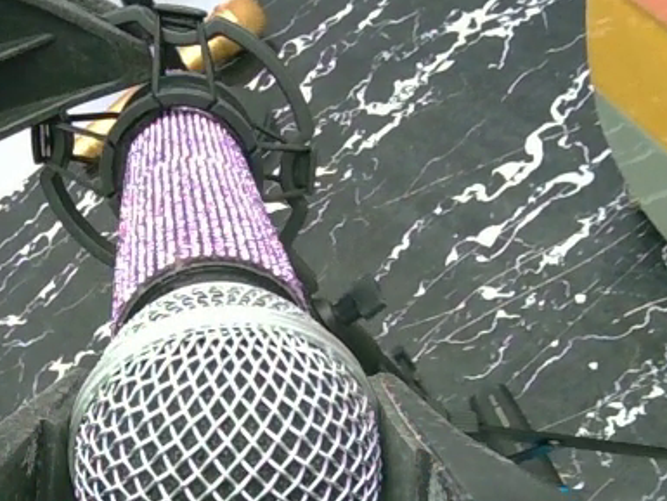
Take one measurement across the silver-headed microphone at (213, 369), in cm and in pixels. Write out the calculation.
Physical span ≈ 4.2 cm
Edge pixels: (108, 347), (374, 404)
Span in pixels = √((374 − 108)² + (404 − 347)²) = 272 px
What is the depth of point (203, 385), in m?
0.103
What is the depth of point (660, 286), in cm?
45.7
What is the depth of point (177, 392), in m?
0.103
